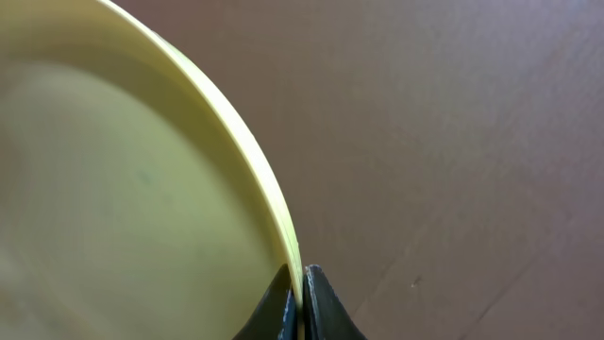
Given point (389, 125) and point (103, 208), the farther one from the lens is point (389, 125).
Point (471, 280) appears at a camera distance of 430 millimetres.
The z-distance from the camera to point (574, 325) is 404 millimetres.
